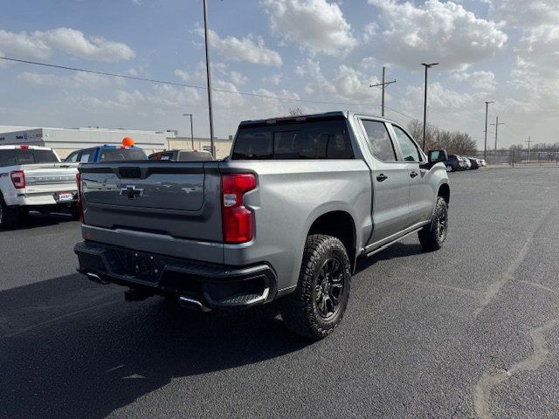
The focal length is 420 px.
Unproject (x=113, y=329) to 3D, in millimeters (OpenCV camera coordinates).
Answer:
(-1491, 1076, 3732)

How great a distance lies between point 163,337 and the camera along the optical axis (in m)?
3.57

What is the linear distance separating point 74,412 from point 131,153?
9601mm

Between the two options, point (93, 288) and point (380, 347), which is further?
point (93, 288)

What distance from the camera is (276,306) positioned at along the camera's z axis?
419cm

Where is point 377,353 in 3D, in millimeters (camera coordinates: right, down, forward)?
(746, 1098, 3162)

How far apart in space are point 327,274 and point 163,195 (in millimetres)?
1456

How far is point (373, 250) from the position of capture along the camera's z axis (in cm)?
430

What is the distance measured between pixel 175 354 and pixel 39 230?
7.24m

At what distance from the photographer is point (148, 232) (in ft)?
10.3

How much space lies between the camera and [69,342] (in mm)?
3484

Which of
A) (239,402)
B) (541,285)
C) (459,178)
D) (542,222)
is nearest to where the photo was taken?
(239,402)

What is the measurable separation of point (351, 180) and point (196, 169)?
60.1 inches

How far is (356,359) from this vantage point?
3094 mm

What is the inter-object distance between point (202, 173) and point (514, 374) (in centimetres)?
251

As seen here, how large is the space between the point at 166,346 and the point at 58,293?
2.04 m

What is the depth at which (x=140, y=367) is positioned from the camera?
306 cm

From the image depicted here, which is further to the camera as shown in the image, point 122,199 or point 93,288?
point 93,288

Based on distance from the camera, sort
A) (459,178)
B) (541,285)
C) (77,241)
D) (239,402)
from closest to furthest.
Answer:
(239,402), (541,285), (77,241), (459,178)

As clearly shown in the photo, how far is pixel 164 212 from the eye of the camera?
9.77 ft

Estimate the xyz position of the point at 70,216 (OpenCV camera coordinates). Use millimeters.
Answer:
(-5573, 198, 11094)

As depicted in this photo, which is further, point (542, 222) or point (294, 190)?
point (542, 222)

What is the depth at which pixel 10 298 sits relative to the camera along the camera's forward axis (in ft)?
15.1
